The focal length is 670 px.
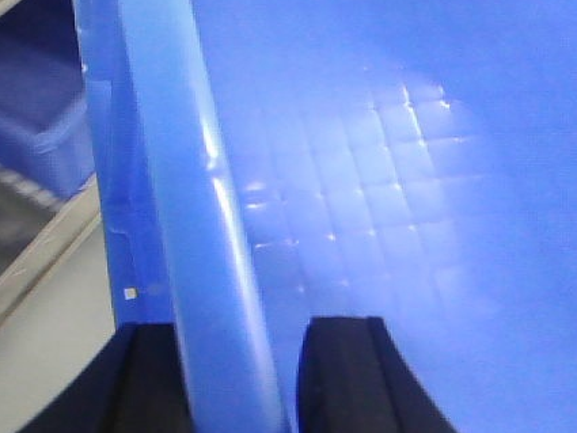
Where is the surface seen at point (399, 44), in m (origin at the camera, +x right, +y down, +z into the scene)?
(0.060, -0.093, 0.361)

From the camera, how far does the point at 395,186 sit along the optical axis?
32.5cm

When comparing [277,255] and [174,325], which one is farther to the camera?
[277,255]

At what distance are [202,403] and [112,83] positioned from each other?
160 millimetres

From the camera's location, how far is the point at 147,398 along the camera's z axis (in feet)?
0.29

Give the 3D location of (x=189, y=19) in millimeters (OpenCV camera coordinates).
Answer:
(-17, -33, 110)

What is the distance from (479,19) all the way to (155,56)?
316 mm

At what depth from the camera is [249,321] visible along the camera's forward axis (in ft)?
0.33

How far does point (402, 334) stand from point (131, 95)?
169mm

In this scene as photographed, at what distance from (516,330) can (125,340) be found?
0.24 m

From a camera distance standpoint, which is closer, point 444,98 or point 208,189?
point 208,189

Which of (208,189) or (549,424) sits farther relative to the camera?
(549,424)

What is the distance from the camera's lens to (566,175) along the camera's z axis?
1.158ft

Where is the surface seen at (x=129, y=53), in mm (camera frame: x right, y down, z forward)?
(-25, -26, 103)

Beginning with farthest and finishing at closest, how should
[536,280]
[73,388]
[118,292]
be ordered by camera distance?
[536,280] → [118,292] → [73,388]

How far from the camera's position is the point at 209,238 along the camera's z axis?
0.10m

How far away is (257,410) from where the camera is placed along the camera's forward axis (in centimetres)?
9.5

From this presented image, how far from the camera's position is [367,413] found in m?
0.09

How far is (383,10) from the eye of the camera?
36.7cm

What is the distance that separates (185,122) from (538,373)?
0.811ft

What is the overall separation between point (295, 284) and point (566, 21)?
0.771ft

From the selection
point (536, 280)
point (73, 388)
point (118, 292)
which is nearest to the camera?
point (73, 388)

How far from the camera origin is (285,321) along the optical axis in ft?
0.95
